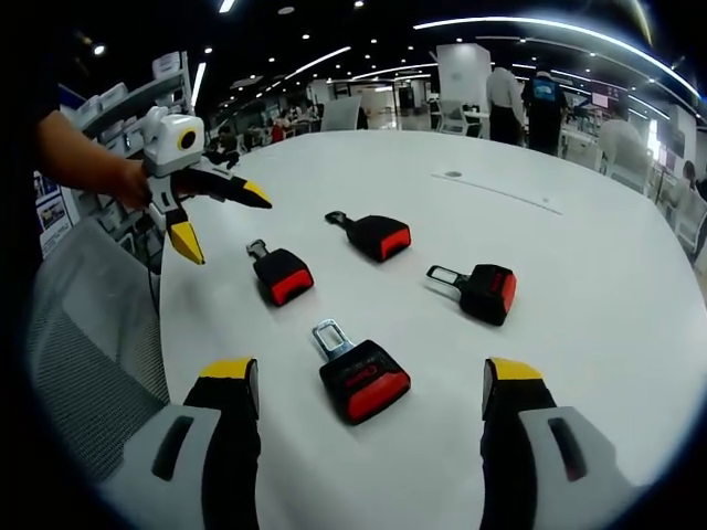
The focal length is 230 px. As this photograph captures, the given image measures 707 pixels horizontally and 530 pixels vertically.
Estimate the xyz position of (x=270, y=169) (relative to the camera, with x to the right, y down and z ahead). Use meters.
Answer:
(-0.357, -0.364, 0.834)

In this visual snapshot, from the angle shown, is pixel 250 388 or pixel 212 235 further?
pixel 212 235

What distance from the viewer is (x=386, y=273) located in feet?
0.867

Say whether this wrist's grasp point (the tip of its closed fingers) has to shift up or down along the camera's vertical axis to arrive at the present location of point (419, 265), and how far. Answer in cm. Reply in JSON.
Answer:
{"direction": "up", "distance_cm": 5.6}

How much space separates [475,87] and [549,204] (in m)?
4.429

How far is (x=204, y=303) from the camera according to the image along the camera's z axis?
0.259 metres

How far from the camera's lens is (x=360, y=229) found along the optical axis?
0.964 feet

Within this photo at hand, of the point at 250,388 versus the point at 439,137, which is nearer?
the point at 250,388

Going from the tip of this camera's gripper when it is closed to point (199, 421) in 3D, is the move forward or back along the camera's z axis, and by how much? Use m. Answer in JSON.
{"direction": "back", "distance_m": 0.082}

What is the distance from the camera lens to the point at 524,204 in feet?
1.207

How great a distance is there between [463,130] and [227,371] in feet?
10.103

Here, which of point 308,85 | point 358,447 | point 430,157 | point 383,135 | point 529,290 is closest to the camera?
point 358,447

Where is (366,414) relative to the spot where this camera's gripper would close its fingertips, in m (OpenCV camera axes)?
(0.000, 0.042, 0.008)

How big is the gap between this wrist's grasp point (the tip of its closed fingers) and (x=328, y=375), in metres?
0.041

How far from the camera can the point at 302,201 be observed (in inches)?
18.99

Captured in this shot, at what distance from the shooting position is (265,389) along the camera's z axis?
0.537 feet

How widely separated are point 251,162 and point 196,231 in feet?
2.602

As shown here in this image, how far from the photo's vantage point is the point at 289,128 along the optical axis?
4.133m

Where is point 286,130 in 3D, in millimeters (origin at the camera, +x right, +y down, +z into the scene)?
(-1514, -2696, 4145)

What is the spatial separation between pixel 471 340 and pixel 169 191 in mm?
349

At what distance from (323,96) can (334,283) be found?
6965 mm

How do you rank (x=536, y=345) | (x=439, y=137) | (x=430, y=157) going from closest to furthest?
(x=536, y=345) < (x=430, y=157) < (x=439, y=137)

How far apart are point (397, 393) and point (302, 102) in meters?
6.904

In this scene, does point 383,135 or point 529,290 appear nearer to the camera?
point 529,290

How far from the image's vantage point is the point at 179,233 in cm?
18.2

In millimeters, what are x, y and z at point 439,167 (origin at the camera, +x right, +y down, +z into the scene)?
(214, -254, 573)

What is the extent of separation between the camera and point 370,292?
0.244 meters
